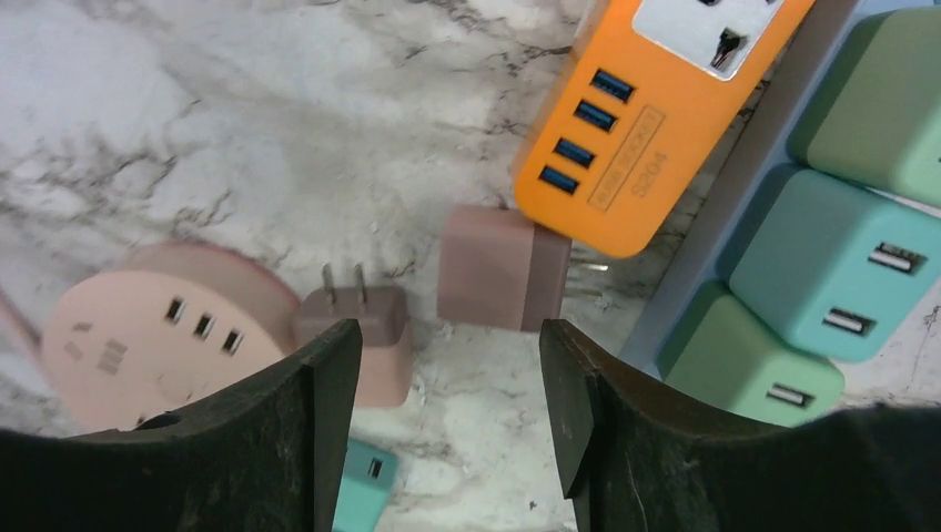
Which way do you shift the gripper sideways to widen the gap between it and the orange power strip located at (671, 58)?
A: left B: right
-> A: left
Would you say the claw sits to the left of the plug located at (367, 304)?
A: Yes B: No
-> B: No
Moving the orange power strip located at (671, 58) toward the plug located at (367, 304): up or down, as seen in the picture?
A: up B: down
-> B: down
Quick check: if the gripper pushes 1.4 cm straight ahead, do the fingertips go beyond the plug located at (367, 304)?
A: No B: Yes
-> A: No
